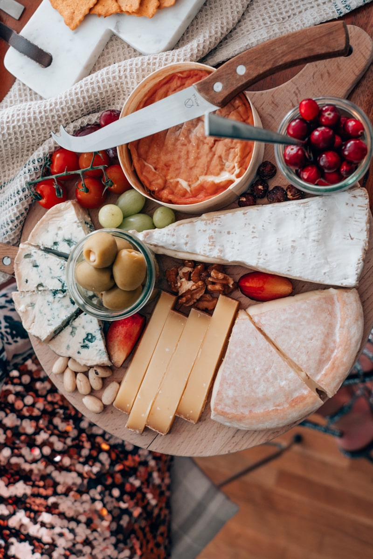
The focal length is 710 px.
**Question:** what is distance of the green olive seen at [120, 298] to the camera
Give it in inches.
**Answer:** About 21.6 in.

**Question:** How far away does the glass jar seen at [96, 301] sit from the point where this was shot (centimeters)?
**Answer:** About 57.7 cm.

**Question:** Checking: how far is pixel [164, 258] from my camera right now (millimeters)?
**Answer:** About 606 mm.

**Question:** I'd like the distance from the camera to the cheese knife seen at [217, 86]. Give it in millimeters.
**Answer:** About 538 mm.

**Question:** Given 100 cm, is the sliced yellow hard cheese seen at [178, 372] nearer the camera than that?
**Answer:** Yes.

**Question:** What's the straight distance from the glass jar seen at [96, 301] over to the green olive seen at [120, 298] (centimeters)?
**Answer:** About 3.6 cm.

